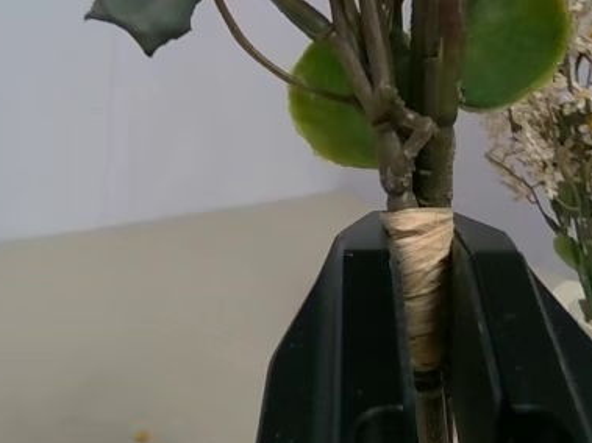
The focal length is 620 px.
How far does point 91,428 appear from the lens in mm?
395

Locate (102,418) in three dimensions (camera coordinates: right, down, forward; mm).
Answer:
(-120, 123, 404)

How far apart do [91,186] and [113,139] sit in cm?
5.4

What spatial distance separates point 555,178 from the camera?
309mm

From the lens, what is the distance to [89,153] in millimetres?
652

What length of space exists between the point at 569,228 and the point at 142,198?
1.667ft

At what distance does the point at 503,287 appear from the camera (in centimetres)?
7.5

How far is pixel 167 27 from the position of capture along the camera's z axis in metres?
0.101

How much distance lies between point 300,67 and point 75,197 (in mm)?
593

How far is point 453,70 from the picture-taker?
3.55 inches

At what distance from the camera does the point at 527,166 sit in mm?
324

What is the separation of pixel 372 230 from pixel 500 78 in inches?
1.41

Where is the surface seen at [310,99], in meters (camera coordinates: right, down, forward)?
(0.003, -0.022, 0.108)

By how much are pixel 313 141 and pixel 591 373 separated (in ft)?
0.209

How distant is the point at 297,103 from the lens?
0.110m

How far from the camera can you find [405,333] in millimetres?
66

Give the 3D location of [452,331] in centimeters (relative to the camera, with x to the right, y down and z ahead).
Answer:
(2.2, 1.5, 8.5)
